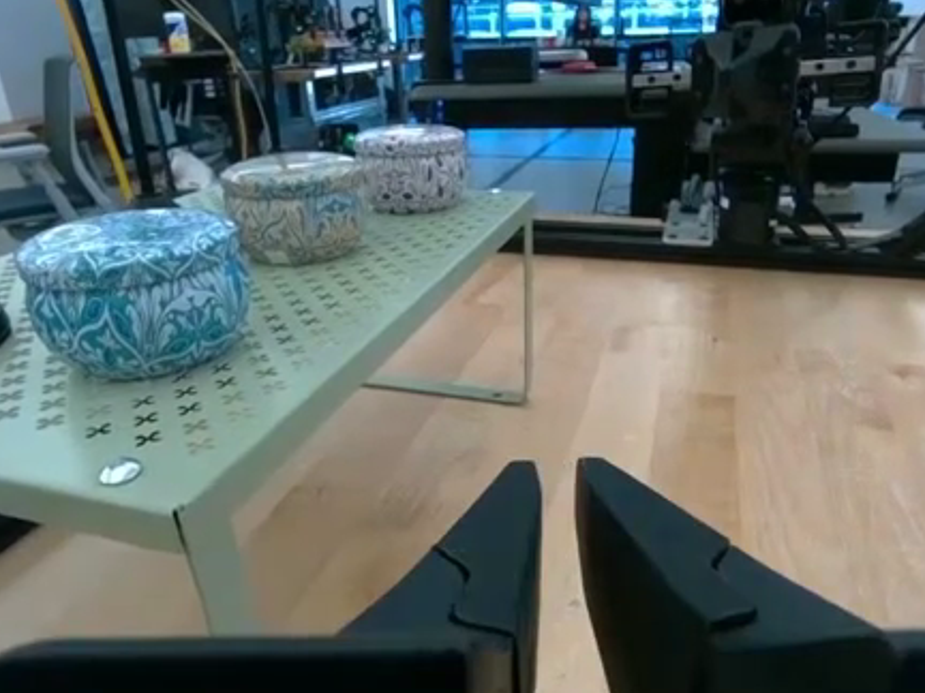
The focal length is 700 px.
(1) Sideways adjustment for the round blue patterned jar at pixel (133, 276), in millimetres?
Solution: Left 104 mm
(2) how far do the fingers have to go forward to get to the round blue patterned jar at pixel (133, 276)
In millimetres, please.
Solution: 83 mm
